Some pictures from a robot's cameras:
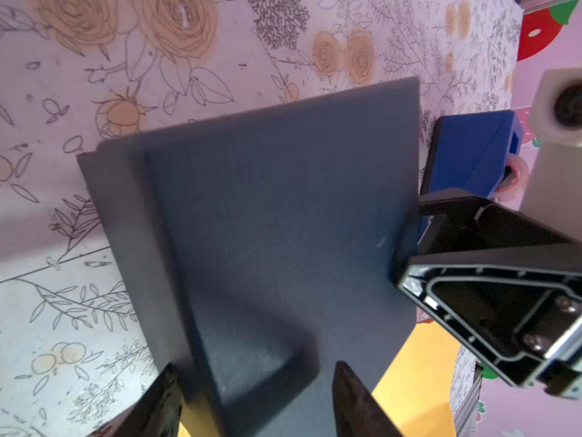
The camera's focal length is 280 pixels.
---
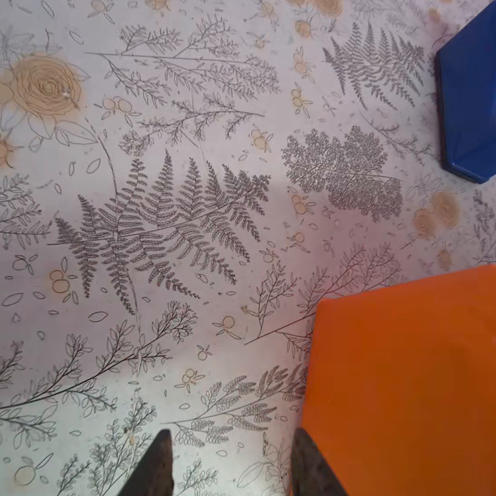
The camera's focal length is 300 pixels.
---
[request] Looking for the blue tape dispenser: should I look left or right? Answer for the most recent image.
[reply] right
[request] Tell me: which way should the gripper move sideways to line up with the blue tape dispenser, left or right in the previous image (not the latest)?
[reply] right
